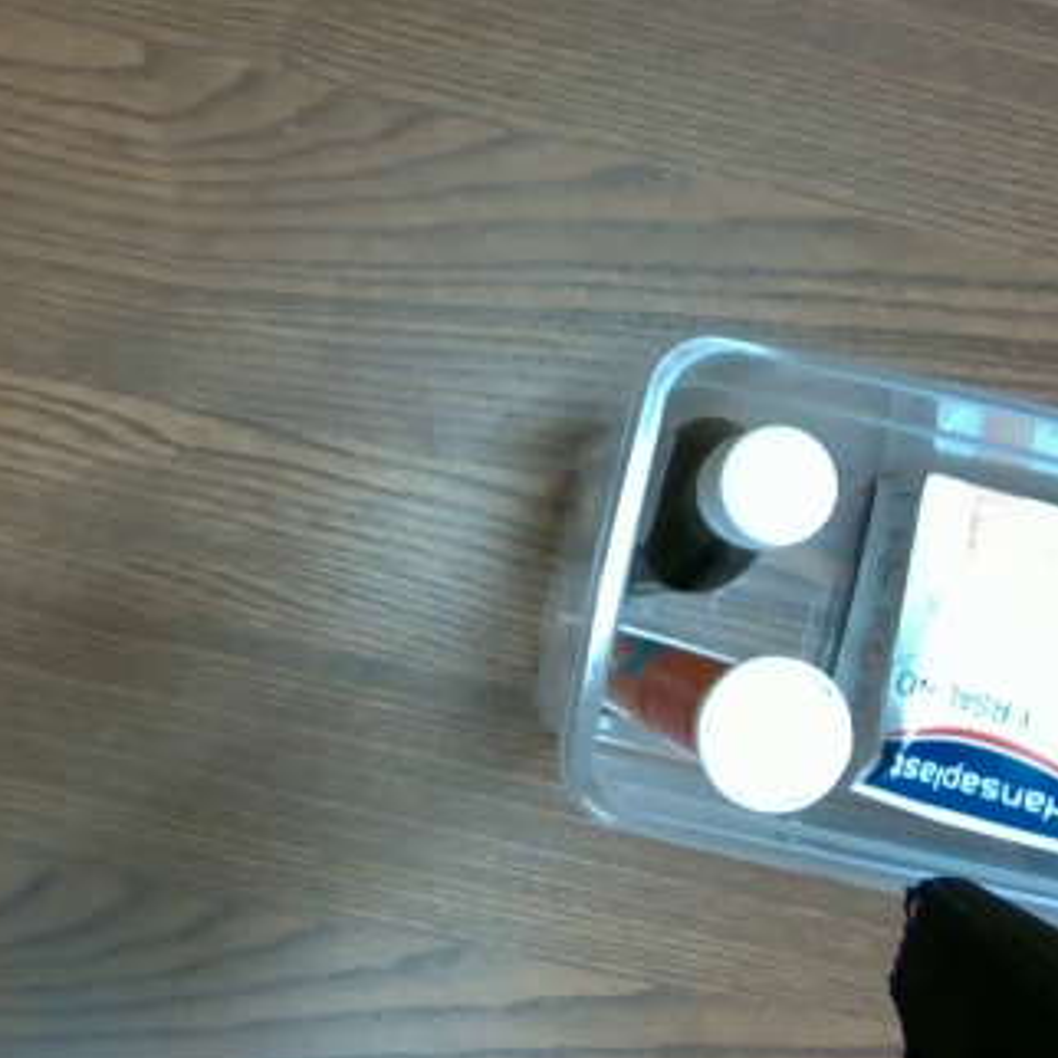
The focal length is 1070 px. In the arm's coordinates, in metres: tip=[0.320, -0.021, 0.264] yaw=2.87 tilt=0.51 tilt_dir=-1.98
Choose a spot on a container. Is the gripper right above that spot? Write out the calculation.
Container: at (901, 425)
Going straight down, the gripper lands at: (320, 672)
Offset right in the picture: about 0.166 m
Offset up in the picture: about 0.077 m
Picture right, in the arm's axes = (cos(yaw), sin(yaw)) = (cos(2.87), sin(2.87)) = (-0.963, 0.268)
Picture up, in the arm's axes = (-sin(yaw), cos(yaw)) = (-0.268, -0.963)
Move = offset right * picture right + offset up * picture up = 0.166 * (-0.963, 0.268) + 0.077 * (-0.268, -0.963) = (-0.180, -0.030) m
Goal = tip + move = (0.320, -0.021) + (-0.180, -0.030) = (0.140, -0.051) m
Distance to move = sqrt((-0.180)^2 + (-0.030)^2) = 0.182 m
Lined up (within 0.02 m)? 0.182 >= 0.02, so no
